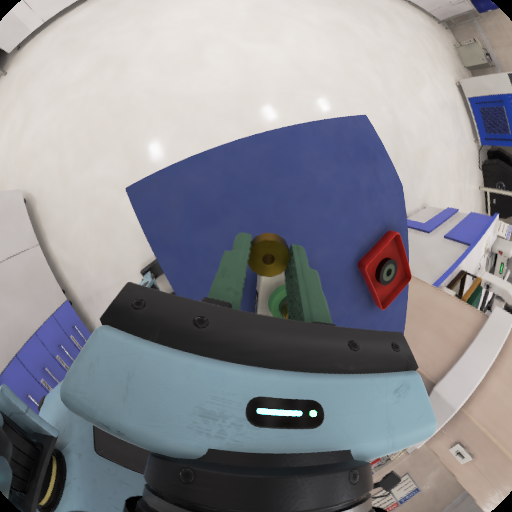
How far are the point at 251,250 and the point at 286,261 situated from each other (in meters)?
0.03

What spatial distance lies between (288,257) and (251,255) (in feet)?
0.08

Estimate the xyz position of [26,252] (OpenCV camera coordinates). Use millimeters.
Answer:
(-1304, -20, 671)

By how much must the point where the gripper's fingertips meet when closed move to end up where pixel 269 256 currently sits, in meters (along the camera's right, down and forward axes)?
(0.001, 0.004, 0.001)

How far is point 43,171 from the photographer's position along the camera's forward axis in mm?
754

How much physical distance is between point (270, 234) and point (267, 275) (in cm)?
2.9

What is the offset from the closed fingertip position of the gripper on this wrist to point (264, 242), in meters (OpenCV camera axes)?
(-0.004, -0.005, -0.017)

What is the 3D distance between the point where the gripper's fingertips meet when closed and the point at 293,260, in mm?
27

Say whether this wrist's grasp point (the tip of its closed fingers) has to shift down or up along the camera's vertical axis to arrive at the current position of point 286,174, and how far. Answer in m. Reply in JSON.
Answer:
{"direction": "up", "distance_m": 0.104}

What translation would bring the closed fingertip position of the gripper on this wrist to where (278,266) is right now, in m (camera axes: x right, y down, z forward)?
(0.006, 0.011, -0.008)

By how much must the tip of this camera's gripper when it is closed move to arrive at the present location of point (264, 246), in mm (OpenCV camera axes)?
(-4, -2, -15)

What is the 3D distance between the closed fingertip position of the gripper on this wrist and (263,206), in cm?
12.9

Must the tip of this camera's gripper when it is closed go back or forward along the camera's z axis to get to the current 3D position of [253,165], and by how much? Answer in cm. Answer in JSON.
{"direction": "forward", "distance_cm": 9.6}

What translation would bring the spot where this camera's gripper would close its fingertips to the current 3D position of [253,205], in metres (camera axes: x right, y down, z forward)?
(-0.012, -0.061, 0.111)

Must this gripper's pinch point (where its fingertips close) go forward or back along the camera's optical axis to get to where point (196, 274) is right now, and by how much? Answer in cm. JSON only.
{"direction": "forward", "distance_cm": 11.9}

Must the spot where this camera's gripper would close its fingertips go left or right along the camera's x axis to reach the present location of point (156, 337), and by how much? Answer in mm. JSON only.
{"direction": "left", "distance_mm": 36}

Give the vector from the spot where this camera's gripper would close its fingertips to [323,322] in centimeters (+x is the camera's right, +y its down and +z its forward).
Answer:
(2.0, 3.3, -6.8)

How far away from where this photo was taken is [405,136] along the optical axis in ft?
4.11

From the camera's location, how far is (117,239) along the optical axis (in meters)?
1.02

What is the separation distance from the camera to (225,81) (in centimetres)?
90.1
